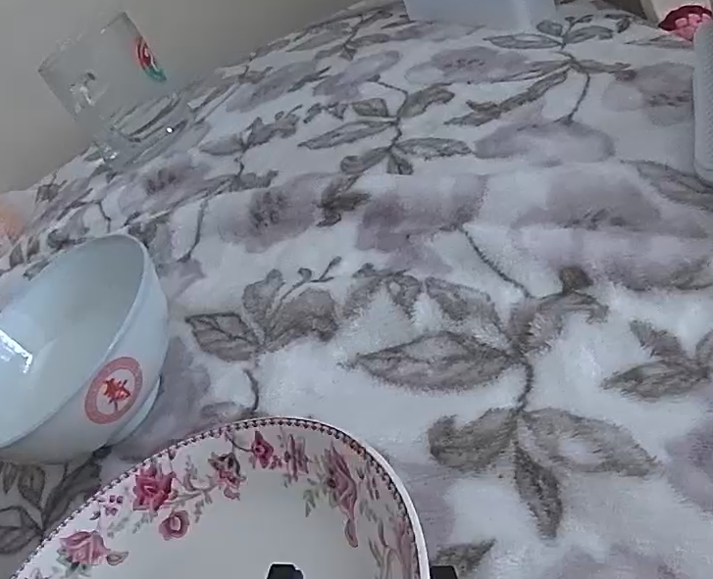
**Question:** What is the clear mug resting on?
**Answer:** The floral fabric

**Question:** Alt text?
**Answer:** A bowl, a plate and a clear glass mug sit on a soft floral fabric.

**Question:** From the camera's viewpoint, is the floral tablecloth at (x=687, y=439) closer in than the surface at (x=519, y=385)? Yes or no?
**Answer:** Yes.

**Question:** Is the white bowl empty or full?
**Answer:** Empty

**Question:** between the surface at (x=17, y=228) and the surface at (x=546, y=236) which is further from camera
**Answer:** The surface at (x=17, y=228) is deeper.

